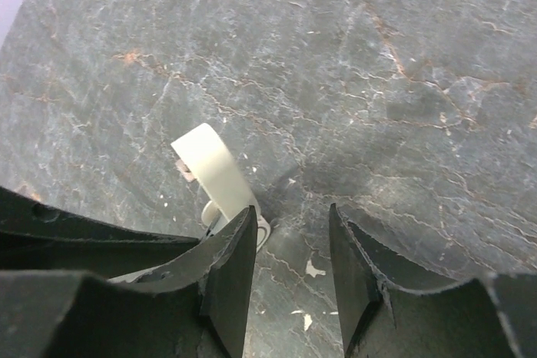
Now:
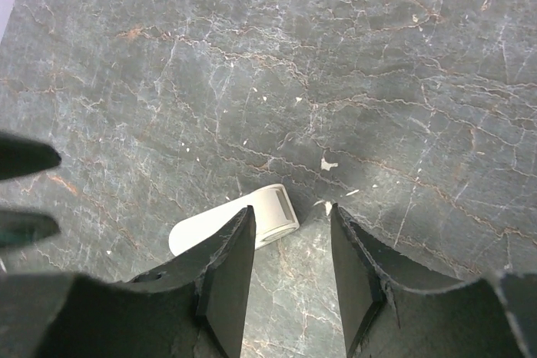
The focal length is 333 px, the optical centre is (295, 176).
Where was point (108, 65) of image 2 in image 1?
[101, 87]
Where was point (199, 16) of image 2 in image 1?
[198, 55]
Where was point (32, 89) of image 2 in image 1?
[27, 93]
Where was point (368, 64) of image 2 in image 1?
[378, 161]
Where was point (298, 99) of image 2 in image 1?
[291, 181]
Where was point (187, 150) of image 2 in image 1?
[164, 204]
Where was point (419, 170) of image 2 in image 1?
hidden
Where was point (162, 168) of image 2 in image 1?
[137, 217]
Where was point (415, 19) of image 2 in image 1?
[443, 119]
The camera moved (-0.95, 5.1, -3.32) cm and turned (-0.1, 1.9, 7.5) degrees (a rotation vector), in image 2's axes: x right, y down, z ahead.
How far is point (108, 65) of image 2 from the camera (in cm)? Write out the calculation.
Same point in image 1: (101, 87)
Lens distortion: small
With the camera's turn undone = (101, 87) rotated by (0.1, -1.9, -7.5) degrees = (76, 112)
Shift in y = 112 - 65 = 47 px
Pixels from centre = 112 - 176 = -64 px
Depth = (focal length × move down - pixels from centre × move ahead) / shift = (333 × 5.1 - (-64) × (-3.32)) / 47 = (1698.3 - 212.48) / 47 = 1485.82 / 47 = 31.6 cm
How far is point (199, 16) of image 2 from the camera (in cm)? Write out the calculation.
Same point in image 1: (198, 55)
Lens distortion: small
With the camera's turn undone = (198, 55) rotated by (0.1, -1.9, -7.5) degrees = (171, 68)
Shift in y = 68 - 16 = 52 px
Pixels from centre = 68 - 176 = -108 px
Depth = (focal length × move down - pixels from centre × move ahead) / shift = (333 × 5.1 - (-108) × (-3.32)) / 52 = (1698.3 - 358.56) / 52 = 1339.74 / 52 = 25.8 cm
